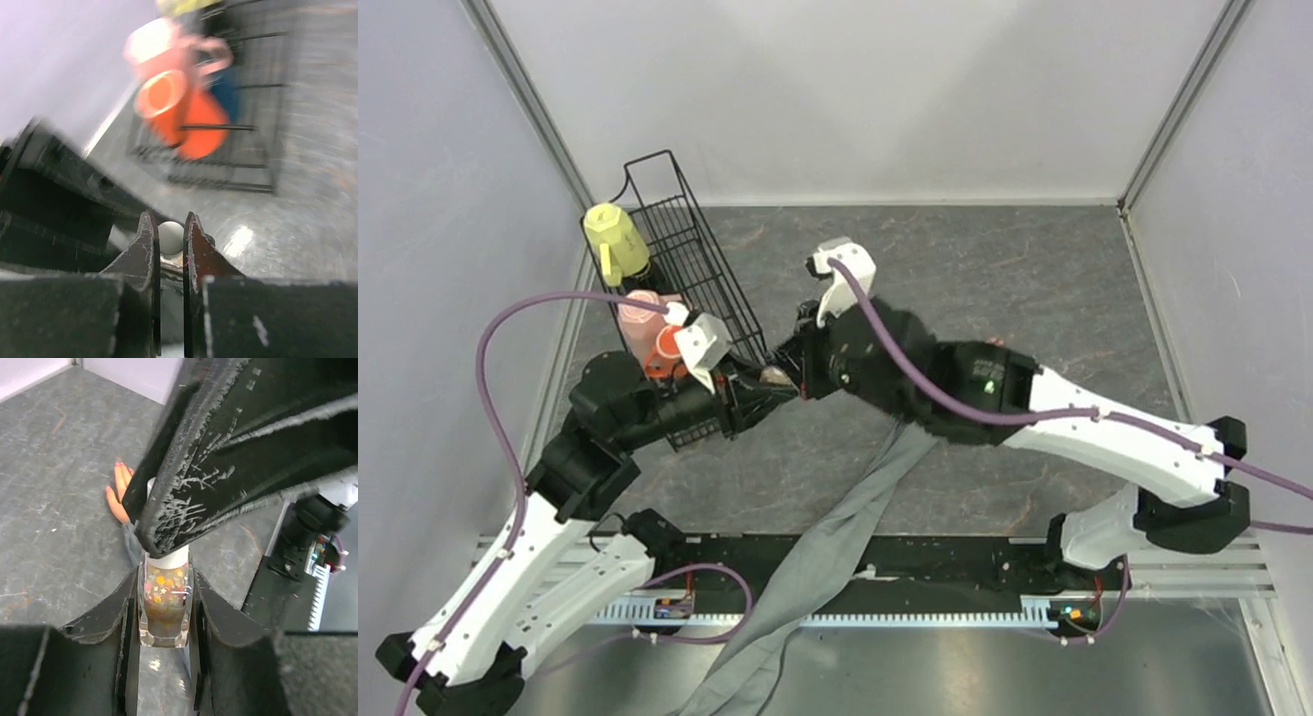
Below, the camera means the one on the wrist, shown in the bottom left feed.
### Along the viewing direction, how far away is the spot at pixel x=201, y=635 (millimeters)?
103 mm

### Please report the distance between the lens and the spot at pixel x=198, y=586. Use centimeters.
13 cm

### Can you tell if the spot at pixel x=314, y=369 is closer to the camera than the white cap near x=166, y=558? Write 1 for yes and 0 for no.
1

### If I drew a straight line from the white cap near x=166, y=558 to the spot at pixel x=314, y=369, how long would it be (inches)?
3 in

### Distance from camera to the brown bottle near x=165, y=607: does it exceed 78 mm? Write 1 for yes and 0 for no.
1

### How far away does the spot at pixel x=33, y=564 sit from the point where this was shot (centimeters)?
47 cm

